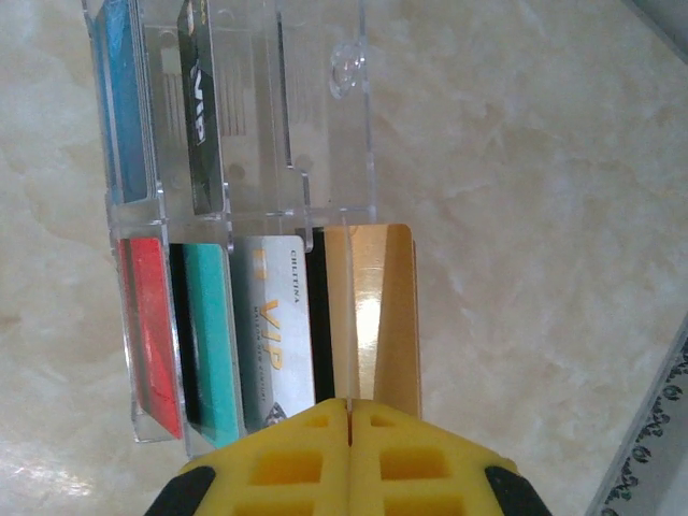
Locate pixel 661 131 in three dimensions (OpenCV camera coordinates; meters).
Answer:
(0.222, -0.092, 0.293)

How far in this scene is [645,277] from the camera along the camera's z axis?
0.301 m

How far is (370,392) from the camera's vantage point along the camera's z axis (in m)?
0.134

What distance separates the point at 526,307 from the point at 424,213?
96 millimetres

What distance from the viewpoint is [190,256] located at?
0.555 ft

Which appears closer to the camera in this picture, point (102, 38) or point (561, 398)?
point (102, 38)

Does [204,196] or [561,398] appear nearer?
[204,196]

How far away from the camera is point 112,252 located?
0.680ft

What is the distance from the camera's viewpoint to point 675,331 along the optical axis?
31.4cm

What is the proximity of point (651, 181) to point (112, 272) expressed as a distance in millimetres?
348

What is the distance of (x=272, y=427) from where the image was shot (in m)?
0.076

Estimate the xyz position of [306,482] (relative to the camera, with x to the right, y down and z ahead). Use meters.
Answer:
(-0.006, 0.037, 0.071)

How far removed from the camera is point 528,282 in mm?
274

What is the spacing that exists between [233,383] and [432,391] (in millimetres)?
147

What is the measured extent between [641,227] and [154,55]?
1.060 ft

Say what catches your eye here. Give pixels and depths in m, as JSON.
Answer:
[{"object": "gold credit card", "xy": [376, 312], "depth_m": 0.134}]

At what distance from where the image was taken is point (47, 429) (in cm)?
20.7

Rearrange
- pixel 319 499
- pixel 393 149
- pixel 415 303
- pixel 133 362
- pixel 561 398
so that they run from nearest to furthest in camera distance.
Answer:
pixel 319 499 → pixel 415 303 → pixel 133 362 → pixel 393 149 → pixel 561 398
